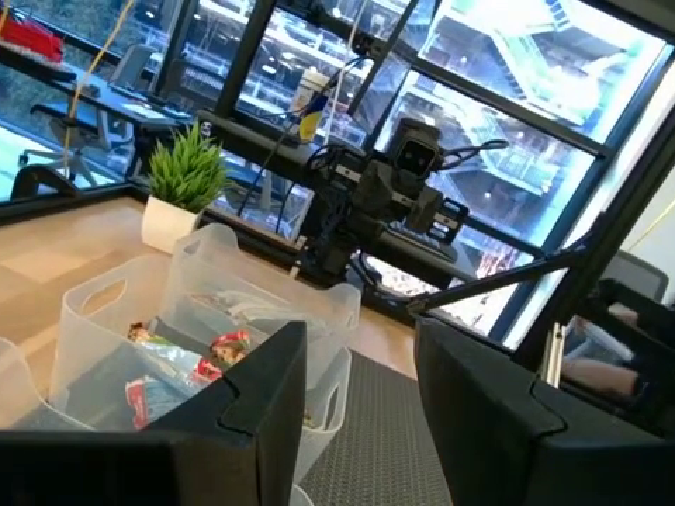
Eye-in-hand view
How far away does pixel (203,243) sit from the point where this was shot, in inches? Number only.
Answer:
23.2
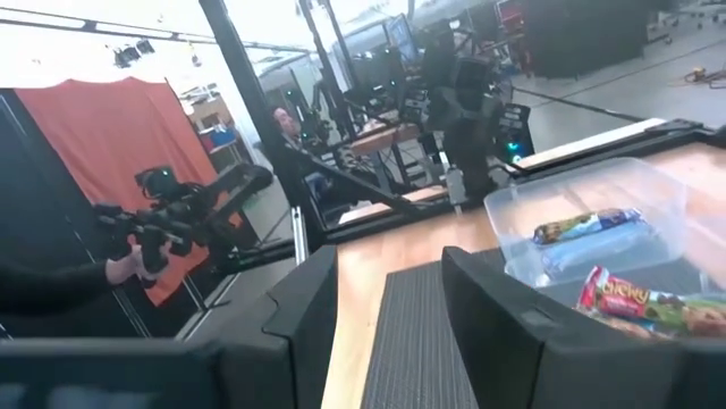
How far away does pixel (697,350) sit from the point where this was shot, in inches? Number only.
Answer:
1.4
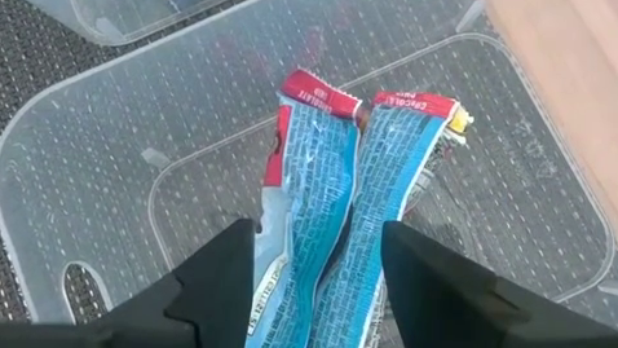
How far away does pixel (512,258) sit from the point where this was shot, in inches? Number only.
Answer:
7.1
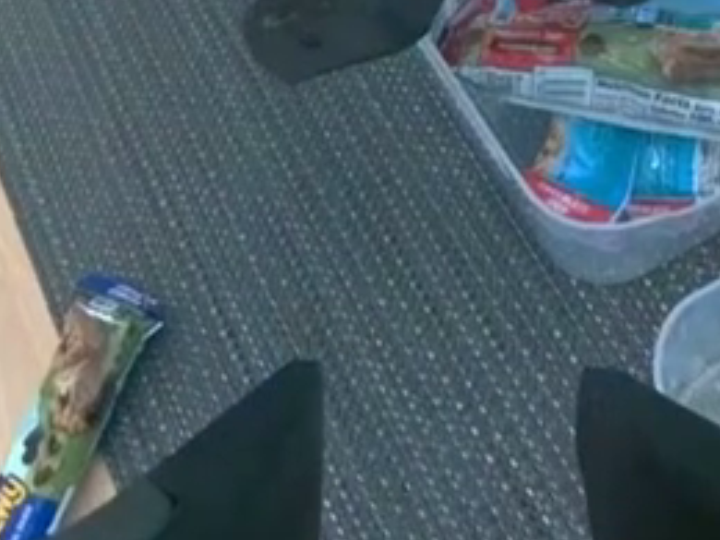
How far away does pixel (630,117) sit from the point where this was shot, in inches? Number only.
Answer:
11.5
